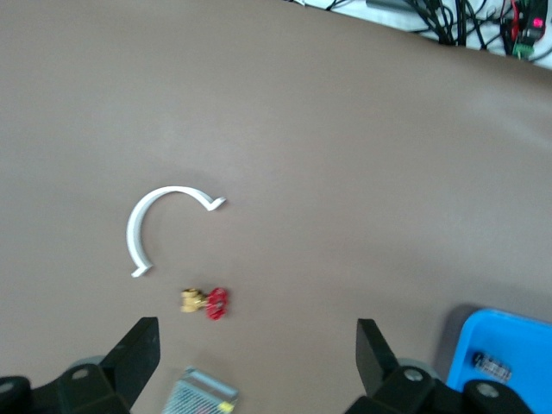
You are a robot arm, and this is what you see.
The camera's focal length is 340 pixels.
Query: Report the depth value at the red valve at <211, 301>. Answer in a sentence.
Result: The red valve at <211, 301> lies at roughly 0.530 meters from the camera.
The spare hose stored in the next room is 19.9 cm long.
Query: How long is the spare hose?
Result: The spare hose is 19.9 cm long.
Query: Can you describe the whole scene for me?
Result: Two black gripper fingers reach in from the bottom of the view over a plain greyish-brown surface. On it are a curved white piece, a small brass-coloured fitting with a red knob, a pale blue-grey object near the bottom edge and a bright blue container with a small item in it. A tangle of dark cables is visible at the top right.
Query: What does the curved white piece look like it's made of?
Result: Plastic
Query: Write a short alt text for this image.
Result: A robot gripper's view of a few small objects scattered on a plain greyish-brown surface.
Query: Give the depth of pixel <27, 197> relative to the camera. Answer in a sentence.
Result: Looking through the camera, pixel <27, 197> is about 0.599 meters away.
